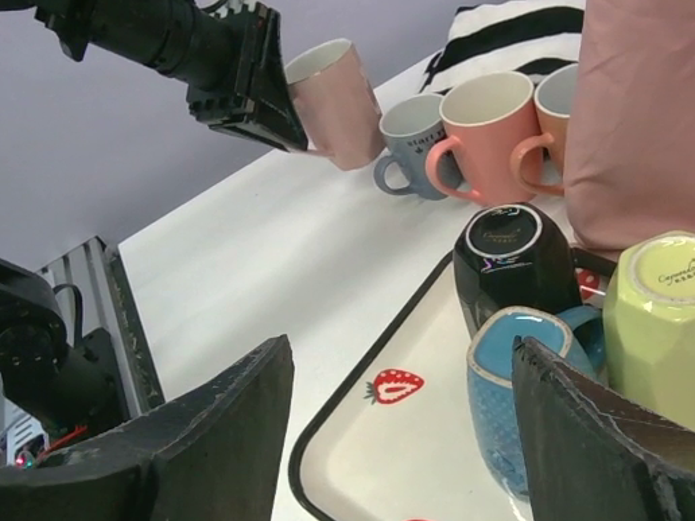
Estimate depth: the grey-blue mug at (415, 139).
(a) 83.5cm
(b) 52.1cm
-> b
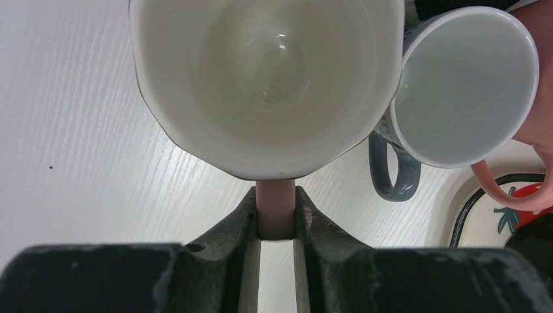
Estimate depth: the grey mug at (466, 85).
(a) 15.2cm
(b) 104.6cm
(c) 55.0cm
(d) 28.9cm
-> a
